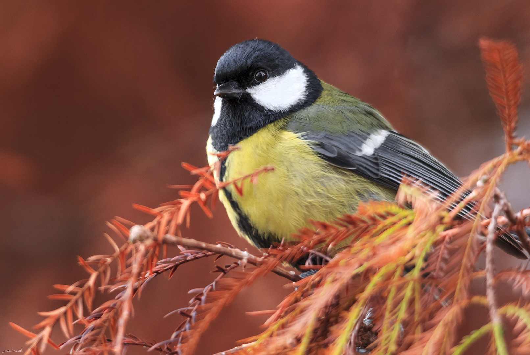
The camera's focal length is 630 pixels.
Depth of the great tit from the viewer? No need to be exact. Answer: 169 millimeters
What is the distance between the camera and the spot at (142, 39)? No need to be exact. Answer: 196 millimeters
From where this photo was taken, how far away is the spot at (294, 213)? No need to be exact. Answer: 159 millimeters
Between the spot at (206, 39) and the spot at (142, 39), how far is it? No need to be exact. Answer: 22 millimeters
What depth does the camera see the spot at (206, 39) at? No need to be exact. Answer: 206 millimeters
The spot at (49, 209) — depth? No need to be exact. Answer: 196 millimeters
